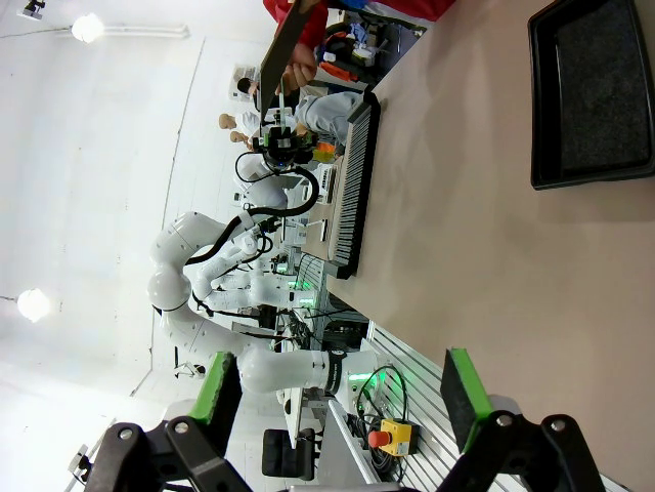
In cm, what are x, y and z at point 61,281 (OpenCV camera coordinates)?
(-398.9, 38.1, 446.0)

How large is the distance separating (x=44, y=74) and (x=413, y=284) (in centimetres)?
637.5

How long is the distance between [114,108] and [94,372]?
149.46 inches

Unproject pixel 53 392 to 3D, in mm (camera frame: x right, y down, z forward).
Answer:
(-3431, 1693, 3430)

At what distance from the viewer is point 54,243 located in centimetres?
437.0

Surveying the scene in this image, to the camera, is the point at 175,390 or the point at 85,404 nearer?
the point at 85,404

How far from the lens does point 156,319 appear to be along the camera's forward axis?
4867mm

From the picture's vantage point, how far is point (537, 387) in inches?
11.06

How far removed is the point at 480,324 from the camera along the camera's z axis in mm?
391

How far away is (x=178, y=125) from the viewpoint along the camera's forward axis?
4627mm

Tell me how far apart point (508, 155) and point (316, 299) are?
1828mm

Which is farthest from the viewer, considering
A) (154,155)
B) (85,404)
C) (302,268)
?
(154,155)

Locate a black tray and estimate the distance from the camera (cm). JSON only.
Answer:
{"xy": [604, 93], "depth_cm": 21.9}

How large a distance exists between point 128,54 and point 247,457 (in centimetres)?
558.9

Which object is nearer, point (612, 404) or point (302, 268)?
point (612, 404)

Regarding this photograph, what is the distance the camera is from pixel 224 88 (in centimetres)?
469.9

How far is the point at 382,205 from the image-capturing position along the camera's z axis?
784 millimetres

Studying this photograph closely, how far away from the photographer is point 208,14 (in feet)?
13.364
